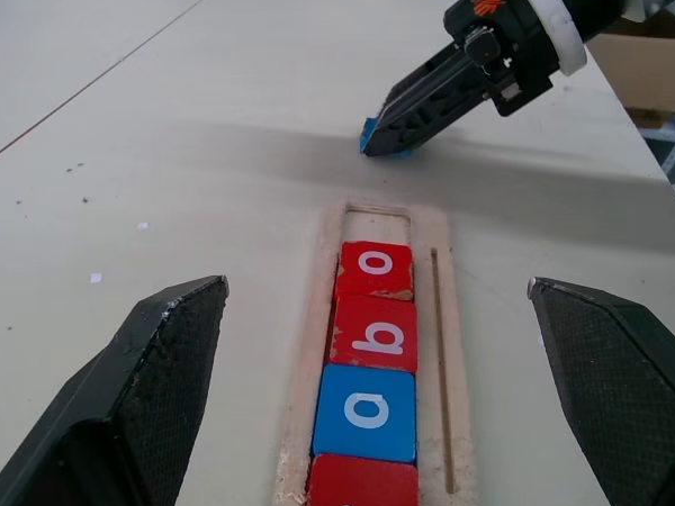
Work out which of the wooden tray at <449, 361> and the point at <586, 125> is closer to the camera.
The wooden tray at <449, 361> is closer to the camera.
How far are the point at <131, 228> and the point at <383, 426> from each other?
I'd say 15.0 centimeters.
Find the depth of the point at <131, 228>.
Estimated at 21.1 centimeters.
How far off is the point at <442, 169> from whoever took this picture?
26.0 centimeters from the camera.
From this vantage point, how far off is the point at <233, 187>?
23.8 centimeters.
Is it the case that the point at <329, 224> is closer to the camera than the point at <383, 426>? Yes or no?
no
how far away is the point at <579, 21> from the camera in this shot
Approximately 20.4 centimeters.
